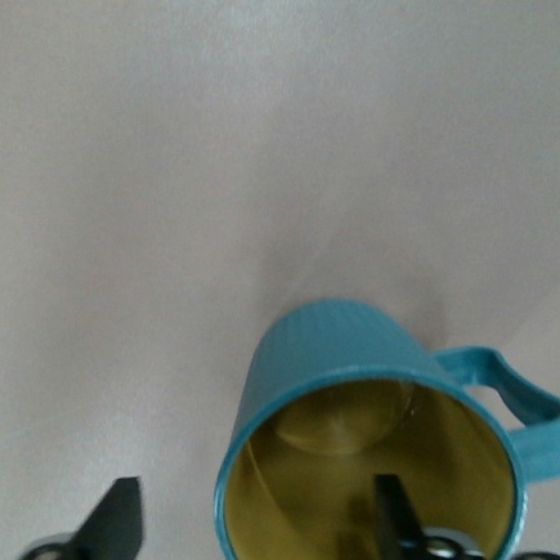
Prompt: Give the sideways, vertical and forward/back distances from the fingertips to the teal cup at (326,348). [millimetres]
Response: right 22mm / up 50mm / back 7mm

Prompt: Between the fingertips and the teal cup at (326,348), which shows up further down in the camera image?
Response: the fingertips

